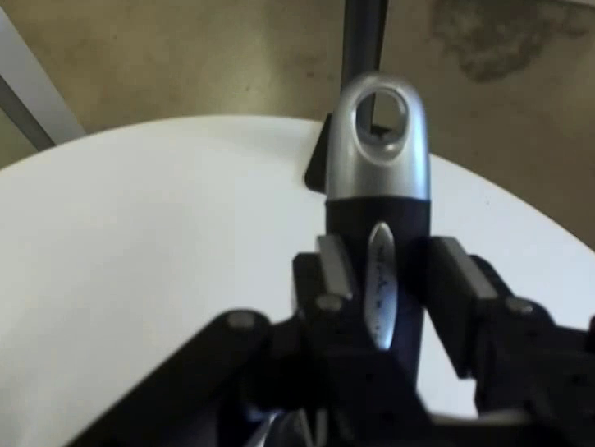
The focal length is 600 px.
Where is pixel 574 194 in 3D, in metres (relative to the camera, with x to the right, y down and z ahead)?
(0.668, -0.071, 1.482)

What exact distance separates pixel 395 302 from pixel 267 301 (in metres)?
0.40

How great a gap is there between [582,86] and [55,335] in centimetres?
151.6

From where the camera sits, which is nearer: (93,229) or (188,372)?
(188,372)

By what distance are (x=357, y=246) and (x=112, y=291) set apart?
0.45 metres

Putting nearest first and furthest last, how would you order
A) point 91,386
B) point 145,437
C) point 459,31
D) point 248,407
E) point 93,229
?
point 145,437, point 248,407, point 91,386, point 93,229, point 459,31

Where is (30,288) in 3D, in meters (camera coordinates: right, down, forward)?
(-0.258, 0.063, 0.575)

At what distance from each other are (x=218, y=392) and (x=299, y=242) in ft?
1.58

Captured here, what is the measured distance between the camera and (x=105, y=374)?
536 mm

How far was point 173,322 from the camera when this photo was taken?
554 mm

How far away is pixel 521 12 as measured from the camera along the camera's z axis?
5.682 ft

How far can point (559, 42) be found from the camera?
167.9 cm

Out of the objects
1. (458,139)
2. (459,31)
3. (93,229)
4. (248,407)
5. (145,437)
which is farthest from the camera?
(459,31)

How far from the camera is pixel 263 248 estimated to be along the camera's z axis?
58.0 cm

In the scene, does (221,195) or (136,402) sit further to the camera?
(221,195)

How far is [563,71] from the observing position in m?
1.64

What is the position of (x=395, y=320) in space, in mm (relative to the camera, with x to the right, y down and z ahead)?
(26, 26, 164)

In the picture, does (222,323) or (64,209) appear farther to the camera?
(64,209)

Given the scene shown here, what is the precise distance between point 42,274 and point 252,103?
1.13 m

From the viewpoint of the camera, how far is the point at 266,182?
0.61 m

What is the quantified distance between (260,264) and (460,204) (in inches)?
7.98

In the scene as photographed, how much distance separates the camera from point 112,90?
1687 mm

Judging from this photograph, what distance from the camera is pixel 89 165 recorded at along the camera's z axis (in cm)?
62.9
